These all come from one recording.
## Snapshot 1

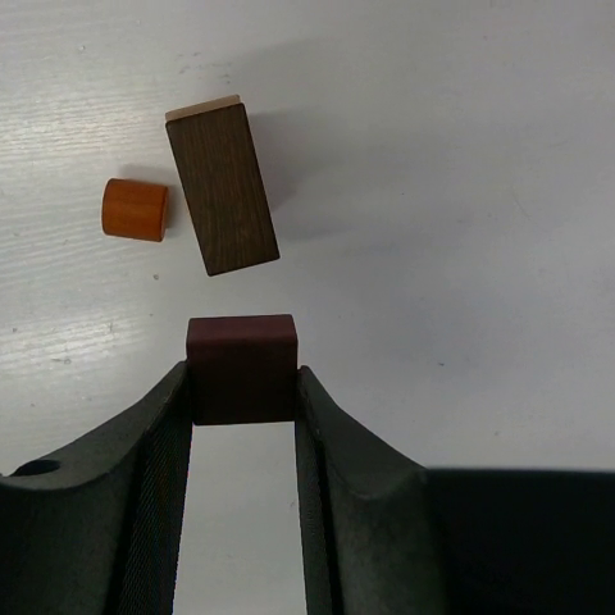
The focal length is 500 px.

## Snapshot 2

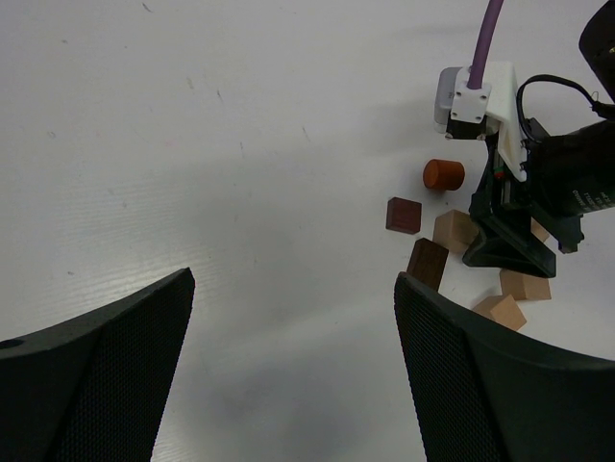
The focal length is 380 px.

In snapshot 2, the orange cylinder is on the right.
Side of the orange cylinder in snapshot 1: left.
